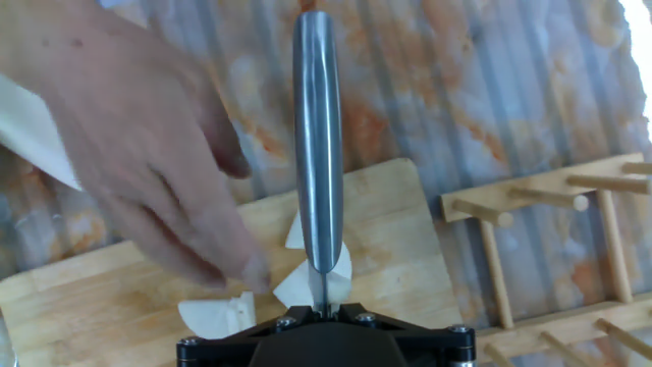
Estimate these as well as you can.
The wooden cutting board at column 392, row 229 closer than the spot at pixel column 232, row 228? no
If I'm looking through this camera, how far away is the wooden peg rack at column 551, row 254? Roughly 14.4 inches.
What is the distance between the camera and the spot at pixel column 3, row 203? It's 14.3 inches away.
